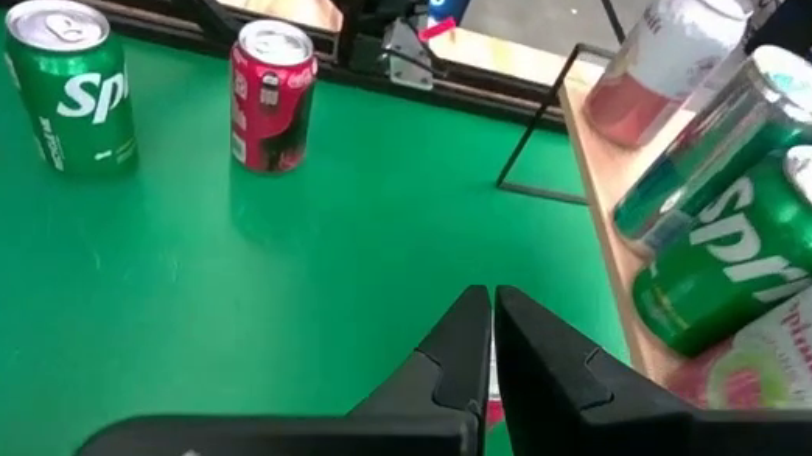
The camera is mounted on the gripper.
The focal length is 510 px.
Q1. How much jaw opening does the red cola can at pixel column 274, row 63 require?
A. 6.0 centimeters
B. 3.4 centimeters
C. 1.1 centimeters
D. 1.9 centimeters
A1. A. 6.0 centimeters

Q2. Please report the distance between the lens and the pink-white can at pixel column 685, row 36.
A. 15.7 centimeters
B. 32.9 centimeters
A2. B. 32.9 centimeters

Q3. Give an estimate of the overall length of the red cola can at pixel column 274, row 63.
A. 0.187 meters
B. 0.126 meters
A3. B. 0.126 meters

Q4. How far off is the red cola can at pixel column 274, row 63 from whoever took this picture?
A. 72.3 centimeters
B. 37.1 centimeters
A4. B. 37.1 centimeters

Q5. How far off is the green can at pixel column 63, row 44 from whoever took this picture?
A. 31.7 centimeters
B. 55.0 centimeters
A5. A. 31.7 centimeters

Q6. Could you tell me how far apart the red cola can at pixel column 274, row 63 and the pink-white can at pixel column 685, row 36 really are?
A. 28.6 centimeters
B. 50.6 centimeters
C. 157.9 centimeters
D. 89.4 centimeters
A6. A. 28.6 centimeters

